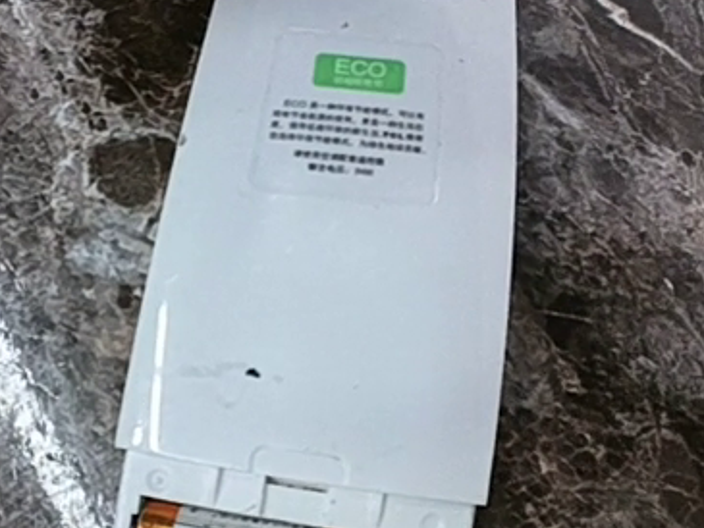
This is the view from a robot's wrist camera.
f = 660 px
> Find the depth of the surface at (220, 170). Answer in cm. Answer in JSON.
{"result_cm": 10.0}
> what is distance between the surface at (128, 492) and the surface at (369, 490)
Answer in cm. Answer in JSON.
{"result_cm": 3.4}
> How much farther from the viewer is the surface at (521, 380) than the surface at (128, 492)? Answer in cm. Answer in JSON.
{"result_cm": 2.2}
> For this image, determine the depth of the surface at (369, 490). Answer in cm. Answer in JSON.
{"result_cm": 8.7}
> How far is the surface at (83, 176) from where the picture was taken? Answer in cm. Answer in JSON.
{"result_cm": 11.8}
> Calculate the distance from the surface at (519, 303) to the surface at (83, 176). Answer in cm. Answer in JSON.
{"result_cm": 8.4}
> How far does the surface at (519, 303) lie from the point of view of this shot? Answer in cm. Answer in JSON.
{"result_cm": 11.3}
